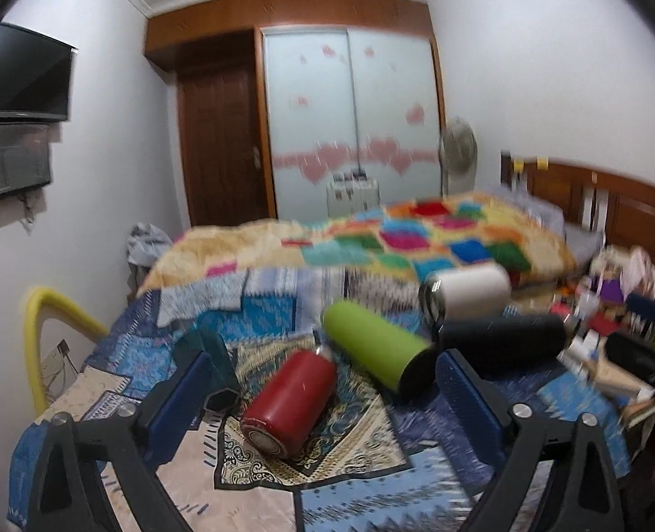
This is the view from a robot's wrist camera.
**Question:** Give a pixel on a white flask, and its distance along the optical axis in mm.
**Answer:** column 472, row 292, 354 mm

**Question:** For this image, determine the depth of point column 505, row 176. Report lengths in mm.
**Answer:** 1470

